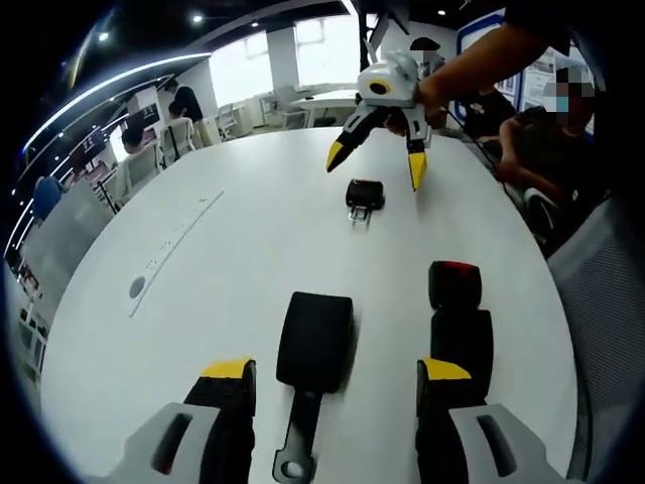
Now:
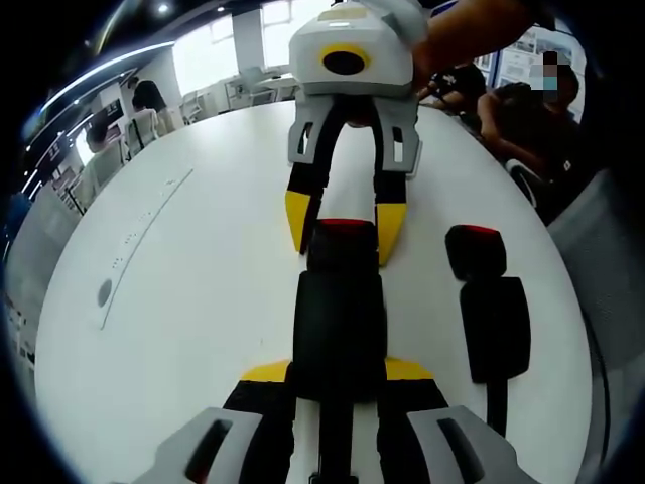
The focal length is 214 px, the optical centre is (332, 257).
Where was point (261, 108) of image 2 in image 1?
[295, 133]
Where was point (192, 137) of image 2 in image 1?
[228, 156]
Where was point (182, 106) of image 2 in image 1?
[218, 118]
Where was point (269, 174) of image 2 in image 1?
[290, 204]
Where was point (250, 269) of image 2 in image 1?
[264, 283]
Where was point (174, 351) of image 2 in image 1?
[195, 338]
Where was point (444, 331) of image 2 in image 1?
[413, 351]
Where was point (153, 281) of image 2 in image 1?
[184, 283]
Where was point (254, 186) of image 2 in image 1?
[276, 213]
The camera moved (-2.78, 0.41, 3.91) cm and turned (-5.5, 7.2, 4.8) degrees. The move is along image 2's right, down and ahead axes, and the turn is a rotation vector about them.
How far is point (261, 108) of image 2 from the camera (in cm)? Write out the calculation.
Match in image 1: (295, 133)
Lens distortion: too large to triangulate
Depth ≈ 49.7 cm
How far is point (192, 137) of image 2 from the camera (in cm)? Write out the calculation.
Match in image 1: (228, 156)
Lens distortion: too large to triangulate
Depth ≈ 41.6 cm
